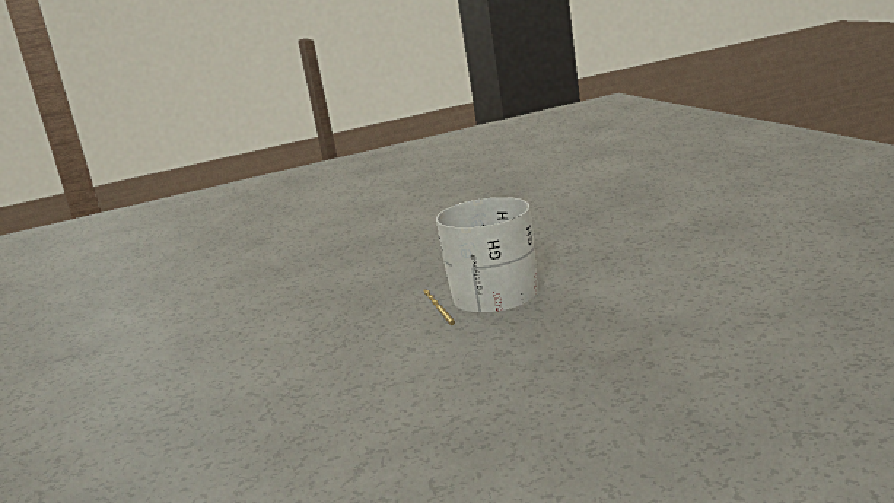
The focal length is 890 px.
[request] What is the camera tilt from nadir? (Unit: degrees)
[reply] 71°
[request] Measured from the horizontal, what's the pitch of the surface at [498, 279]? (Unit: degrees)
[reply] 87°
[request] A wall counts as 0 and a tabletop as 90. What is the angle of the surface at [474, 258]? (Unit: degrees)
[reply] 1°
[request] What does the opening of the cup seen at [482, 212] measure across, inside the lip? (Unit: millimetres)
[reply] 55 mm
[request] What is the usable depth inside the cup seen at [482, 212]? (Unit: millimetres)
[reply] 46 mm
